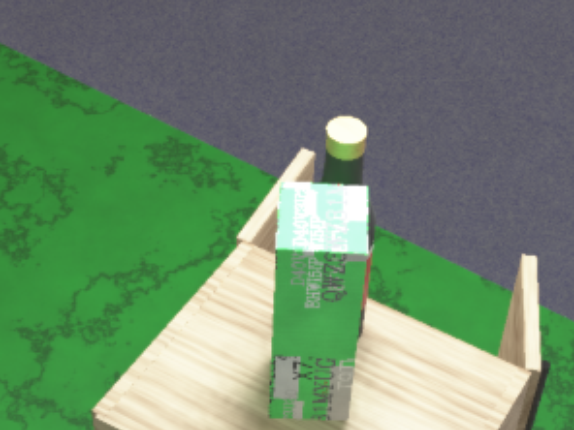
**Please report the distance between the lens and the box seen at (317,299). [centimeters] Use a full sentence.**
In camera coordinates, the box seen at (317,299) has a depth of 100.4 cm.

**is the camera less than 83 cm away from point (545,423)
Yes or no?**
no

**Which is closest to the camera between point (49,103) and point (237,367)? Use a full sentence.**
Between point (49,103) and point (237,367), the one that comes first in depth is point (237,367).

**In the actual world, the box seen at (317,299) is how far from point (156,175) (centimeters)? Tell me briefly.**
The box seen at (317,299) and point (156,175) are 89.5 cm apart.

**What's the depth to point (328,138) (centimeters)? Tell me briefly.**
The range from the camera to point (328,138) is 101.9 cm.

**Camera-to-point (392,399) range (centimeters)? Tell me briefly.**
The distance from the camera to point (392,399) is 112.9 cm.

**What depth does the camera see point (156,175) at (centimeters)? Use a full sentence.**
The estimated depth of point (156,175) from the camera is 186.9 cm.

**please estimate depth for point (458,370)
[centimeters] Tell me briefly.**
The camera's distance to point (458,370) comes out to 115.3 cm.

